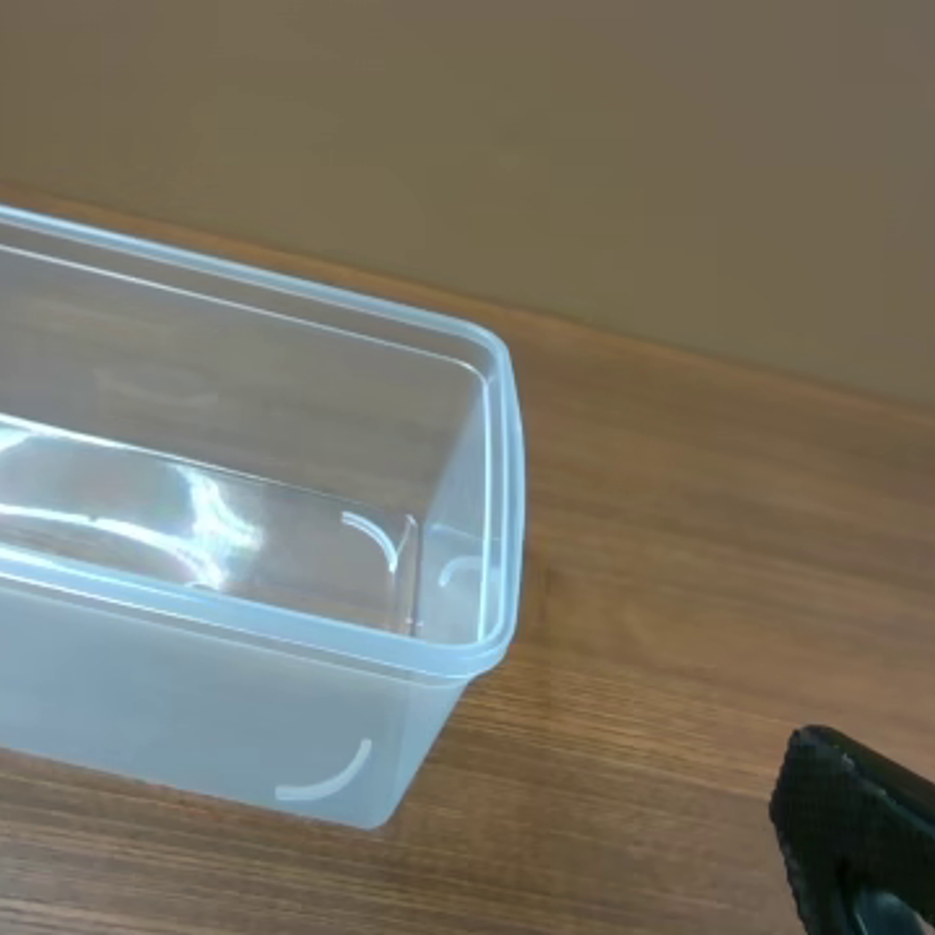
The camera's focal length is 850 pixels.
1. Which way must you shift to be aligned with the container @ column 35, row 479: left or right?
That's left.
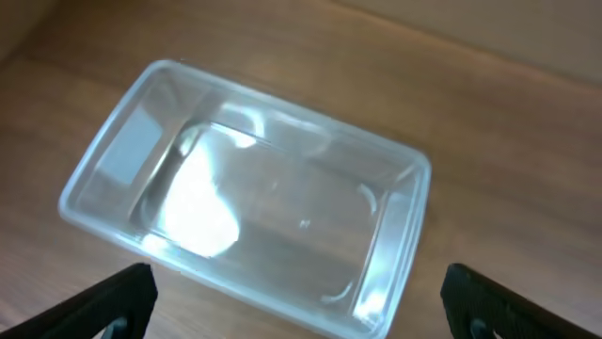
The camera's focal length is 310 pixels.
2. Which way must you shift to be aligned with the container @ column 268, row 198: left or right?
That's left.
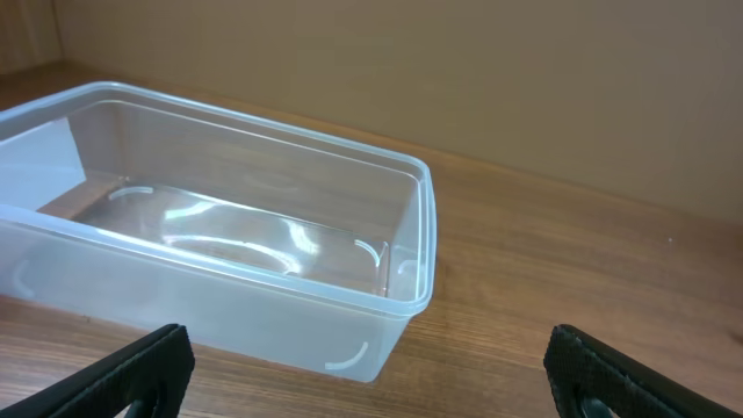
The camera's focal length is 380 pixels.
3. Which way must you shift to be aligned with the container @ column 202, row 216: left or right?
That's left.
